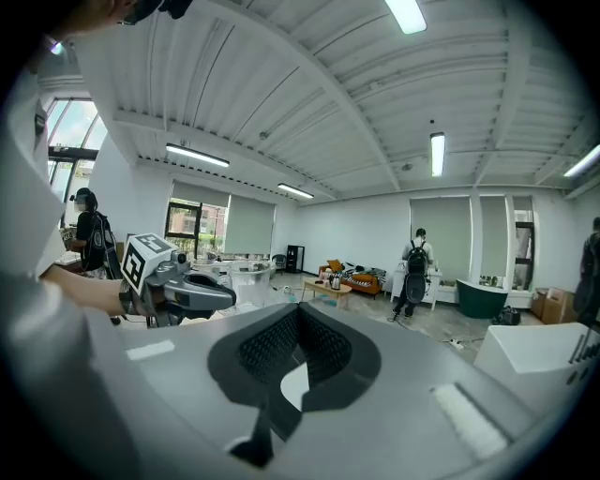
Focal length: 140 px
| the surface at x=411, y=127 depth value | 1.4 m |
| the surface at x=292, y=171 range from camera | 3.1 m |
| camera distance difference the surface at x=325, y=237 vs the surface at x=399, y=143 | 3.0 m |
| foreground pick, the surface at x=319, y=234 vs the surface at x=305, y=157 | the surface at x=305, y=157 |
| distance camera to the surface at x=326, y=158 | 2.6 m |
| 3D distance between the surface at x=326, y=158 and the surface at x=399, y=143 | 1.4 m |
